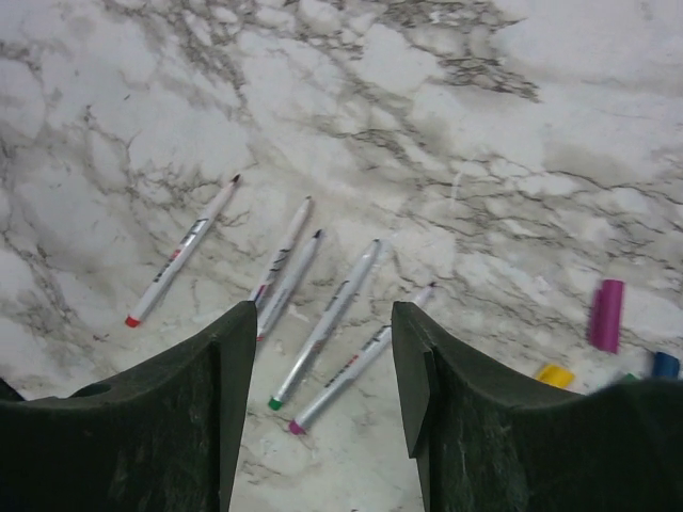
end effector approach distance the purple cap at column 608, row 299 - 0.050 meters.
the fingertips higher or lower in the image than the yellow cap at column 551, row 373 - Higher.
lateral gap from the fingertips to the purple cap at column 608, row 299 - 0.160 meters to the right.
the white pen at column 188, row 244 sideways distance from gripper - 0.102 meters to the left.
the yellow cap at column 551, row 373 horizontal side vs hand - Right.
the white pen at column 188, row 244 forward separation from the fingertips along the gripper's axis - 0.118 meters.
